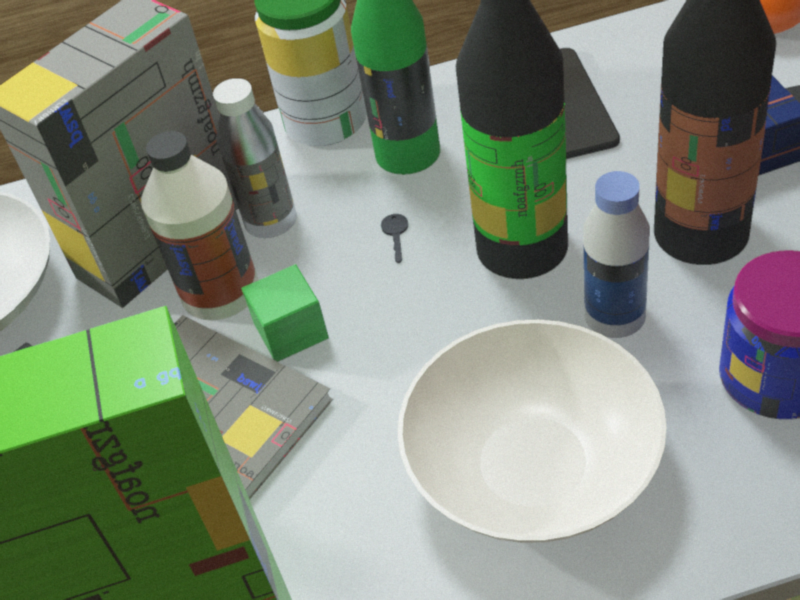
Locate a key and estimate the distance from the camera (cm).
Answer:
(394, 230), 97.8 cm

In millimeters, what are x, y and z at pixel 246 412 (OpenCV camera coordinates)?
(-114, 83, 857)

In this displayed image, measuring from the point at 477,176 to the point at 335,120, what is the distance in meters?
0.223

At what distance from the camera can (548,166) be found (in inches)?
33.30

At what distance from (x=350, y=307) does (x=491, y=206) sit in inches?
5.70

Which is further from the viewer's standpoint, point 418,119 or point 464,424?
point 418,119

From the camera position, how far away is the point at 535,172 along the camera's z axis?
843mm

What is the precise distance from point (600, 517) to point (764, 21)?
0.347 meters

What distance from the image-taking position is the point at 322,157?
105.6 centimetres

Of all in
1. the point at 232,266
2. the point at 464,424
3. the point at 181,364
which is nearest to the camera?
the point at 181,364

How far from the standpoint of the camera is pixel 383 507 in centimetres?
80.5

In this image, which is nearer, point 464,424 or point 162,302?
point 464,424

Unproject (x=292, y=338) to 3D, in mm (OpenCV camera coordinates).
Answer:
(-83, 30, 891)

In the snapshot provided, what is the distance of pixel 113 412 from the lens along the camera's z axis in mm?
490

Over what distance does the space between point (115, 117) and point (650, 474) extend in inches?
18.40

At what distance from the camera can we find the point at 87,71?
0.848m

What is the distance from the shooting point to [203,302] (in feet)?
3.033

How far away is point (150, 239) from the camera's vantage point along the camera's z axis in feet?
3.126
